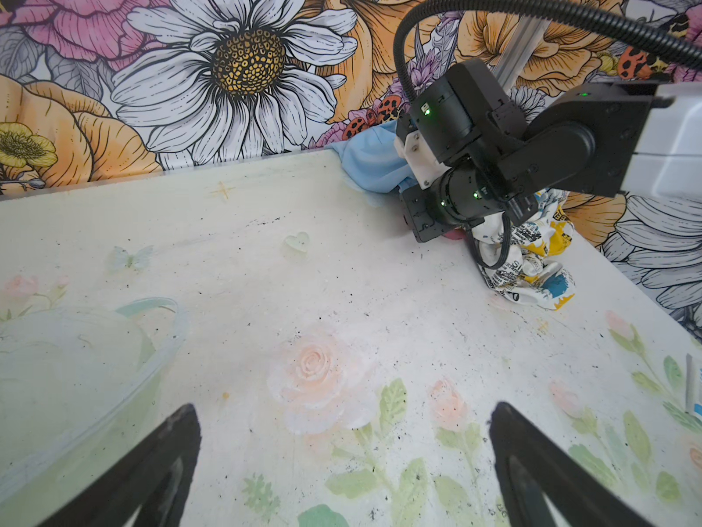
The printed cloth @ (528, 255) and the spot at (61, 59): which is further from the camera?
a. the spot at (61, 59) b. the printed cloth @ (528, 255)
b. the printed cloth @ (528, 255)
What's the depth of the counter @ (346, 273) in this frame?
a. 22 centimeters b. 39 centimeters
b. 39 centimeters
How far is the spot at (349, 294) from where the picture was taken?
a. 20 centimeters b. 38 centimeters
b. 38 centimeters
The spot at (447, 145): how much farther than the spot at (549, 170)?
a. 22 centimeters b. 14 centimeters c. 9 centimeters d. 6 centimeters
d. 6 centimeters
